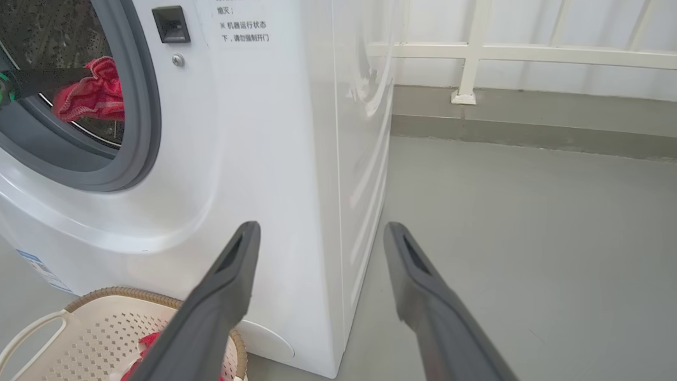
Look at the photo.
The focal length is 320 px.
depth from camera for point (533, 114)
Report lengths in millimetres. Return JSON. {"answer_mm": 938}
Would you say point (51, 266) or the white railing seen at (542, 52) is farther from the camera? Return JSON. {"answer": "white railing seen at (542, 52)"}
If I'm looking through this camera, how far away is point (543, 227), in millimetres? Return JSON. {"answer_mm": 685}
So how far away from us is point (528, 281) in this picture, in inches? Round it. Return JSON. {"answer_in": 23}
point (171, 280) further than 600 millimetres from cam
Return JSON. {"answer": false}
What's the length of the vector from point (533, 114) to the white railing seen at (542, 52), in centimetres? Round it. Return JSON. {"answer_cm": 17}
